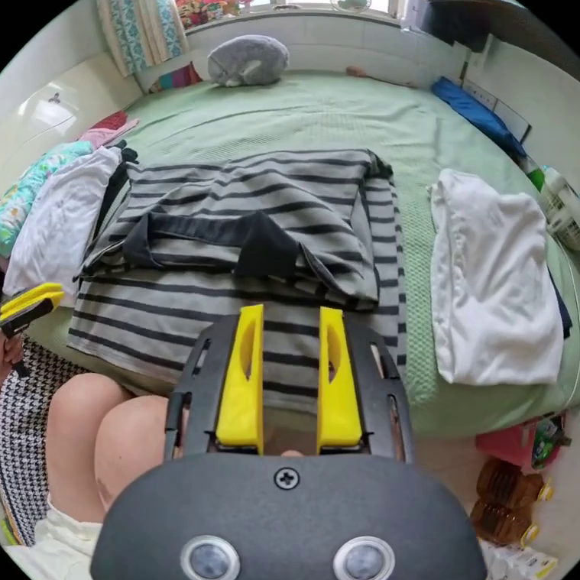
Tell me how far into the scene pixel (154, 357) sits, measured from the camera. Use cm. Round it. That's 24 cm.
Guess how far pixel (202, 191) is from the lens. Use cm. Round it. It's about 33 cm away.
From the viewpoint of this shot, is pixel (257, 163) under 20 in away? Yes
